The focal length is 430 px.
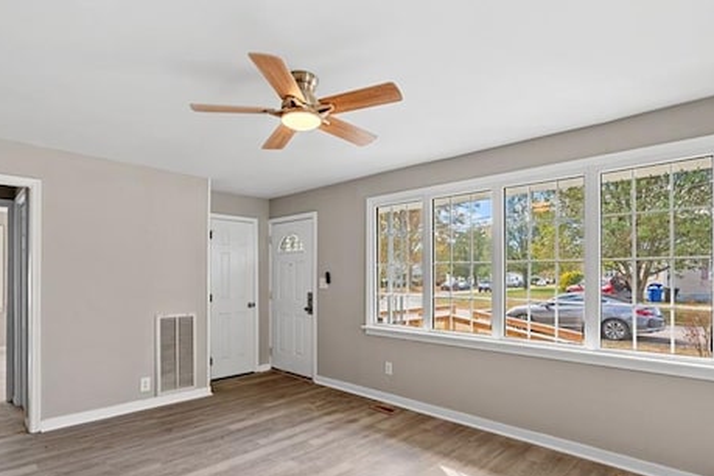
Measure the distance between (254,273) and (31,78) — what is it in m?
3.68

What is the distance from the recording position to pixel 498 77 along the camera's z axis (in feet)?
8.23

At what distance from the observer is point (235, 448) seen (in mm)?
3239

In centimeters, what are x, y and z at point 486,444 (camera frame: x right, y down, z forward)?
(105, 169, 335)

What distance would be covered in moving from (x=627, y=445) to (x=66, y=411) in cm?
460

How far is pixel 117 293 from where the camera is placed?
4.13m

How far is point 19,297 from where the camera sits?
4.24m

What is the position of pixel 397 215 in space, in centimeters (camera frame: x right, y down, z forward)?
(44, -23, 467)

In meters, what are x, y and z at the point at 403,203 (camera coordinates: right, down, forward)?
(0.50, -0.36, 4.57)

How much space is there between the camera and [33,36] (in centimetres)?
210

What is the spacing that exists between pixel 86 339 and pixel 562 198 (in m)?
4.38

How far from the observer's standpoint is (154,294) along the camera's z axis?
4.40 metres

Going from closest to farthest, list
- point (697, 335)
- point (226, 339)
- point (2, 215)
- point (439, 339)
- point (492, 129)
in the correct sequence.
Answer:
point (697, 335)
point (492, 129)
point (439, 339)
point (226, 339)
point (2, 215)

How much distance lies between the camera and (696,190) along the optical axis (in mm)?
2839

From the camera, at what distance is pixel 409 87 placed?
265 cm

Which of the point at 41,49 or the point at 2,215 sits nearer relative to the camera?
the point at 41,49

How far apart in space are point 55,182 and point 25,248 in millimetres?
714

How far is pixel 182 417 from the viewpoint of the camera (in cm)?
396

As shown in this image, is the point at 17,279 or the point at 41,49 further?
the point at 17,279

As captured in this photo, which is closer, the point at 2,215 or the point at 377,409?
the point at 377,409

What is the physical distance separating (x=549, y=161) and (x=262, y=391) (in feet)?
12.6

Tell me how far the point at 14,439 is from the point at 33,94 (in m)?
2.76

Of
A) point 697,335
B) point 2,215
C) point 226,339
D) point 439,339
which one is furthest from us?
point 2,215
